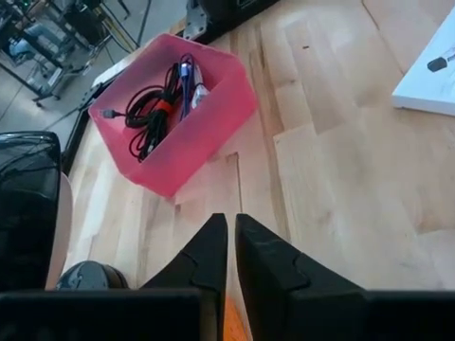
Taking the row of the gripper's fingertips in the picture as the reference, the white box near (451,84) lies above it.
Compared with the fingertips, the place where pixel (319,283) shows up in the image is lower.
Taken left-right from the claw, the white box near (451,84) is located 19.0 centimetres right.
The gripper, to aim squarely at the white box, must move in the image up.
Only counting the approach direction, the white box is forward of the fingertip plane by 15.9 centimetres.
